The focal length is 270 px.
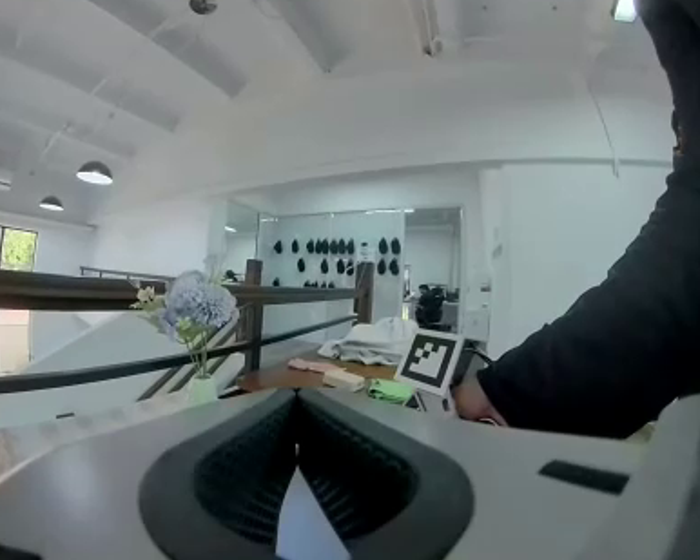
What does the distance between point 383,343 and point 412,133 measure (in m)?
2.184

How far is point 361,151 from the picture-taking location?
2631 mm

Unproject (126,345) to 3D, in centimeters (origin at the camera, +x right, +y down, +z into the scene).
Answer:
(-176.5, 57.3, 173.2)

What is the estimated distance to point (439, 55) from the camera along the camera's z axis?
2299 mm

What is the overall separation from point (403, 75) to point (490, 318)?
9.213 ft

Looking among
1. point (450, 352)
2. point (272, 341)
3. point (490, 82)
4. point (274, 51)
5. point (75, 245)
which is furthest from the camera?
point (75, 245)

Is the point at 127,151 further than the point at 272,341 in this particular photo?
Yes

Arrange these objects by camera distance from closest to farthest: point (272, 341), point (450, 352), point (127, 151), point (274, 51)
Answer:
1. point (450, 352)
2. point (272, 341)
3. point (274, 51)
4. point (127, 151)

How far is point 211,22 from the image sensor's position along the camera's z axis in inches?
75.51

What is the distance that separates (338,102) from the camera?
273.3cm

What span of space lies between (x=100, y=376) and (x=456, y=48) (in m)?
3.476

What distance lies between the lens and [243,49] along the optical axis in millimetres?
2413

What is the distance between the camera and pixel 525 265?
7.267 ft

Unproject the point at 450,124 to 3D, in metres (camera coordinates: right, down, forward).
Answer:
(0.995, -1.435, 2.347)

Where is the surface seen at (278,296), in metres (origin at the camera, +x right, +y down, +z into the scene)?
(-0.313, 0.075, 1.177)

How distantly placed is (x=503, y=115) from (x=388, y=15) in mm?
1449

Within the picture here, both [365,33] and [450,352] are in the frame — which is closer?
[450,352]

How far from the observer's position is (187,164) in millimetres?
3493

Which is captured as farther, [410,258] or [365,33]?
[410,258]

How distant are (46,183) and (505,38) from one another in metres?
8.241

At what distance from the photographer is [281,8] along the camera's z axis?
177.0cm

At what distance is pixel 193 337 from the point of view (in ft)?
1.097

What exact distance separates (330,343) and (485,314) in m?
2.669
